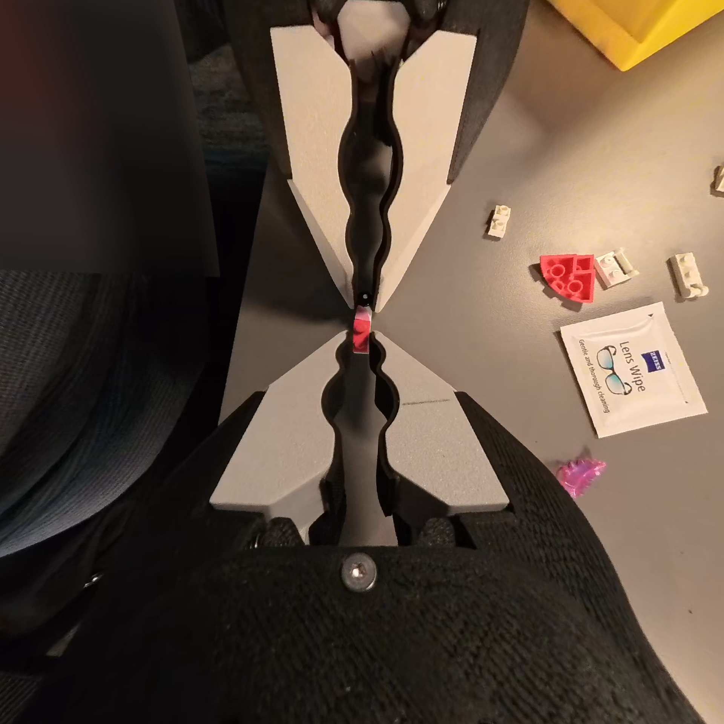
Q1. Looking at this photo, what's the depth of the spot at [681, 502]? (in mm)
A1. About 136 millimetres

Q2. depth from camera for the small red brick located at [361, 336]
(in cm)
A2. About 15.0 centimetres

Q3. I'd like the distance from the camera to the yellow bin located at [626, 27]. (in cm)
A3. About 14.5 centimetres

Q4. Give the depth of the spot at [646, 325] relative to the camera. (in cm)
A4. About 14.7 centimetres

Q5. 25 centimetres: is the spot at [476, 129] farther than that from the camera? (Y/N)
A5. N

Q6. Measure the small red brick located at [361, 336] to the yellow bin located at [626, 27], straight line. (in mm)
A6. About 194 millimetres

